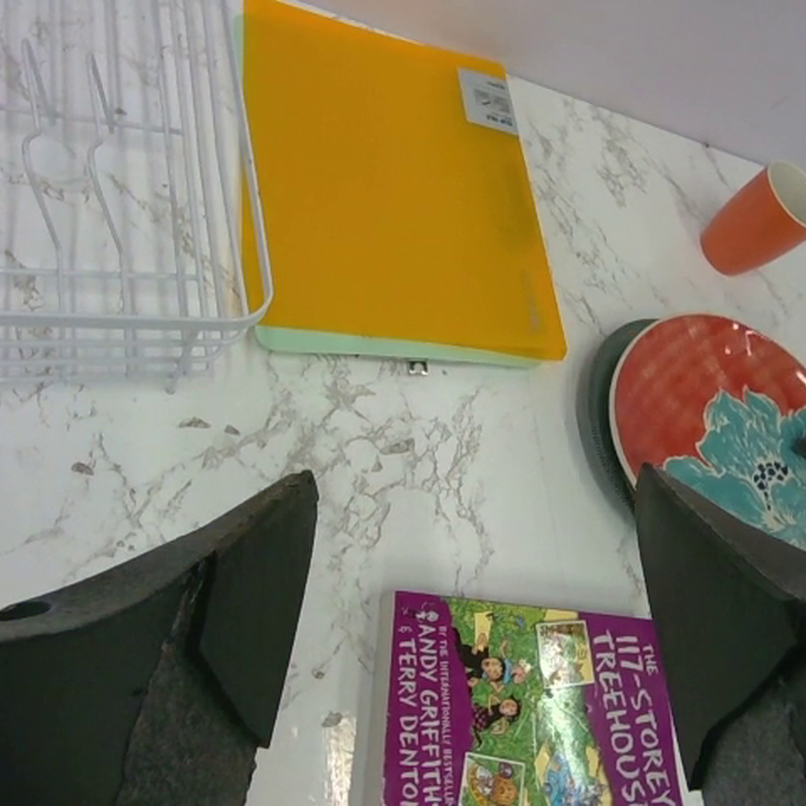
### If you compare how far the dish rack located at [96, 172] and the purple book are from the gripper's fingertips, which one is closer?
the purple book

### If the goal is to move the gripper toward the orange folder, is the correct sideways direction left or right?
left

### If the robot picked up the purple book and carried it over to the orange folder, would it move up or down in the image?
up

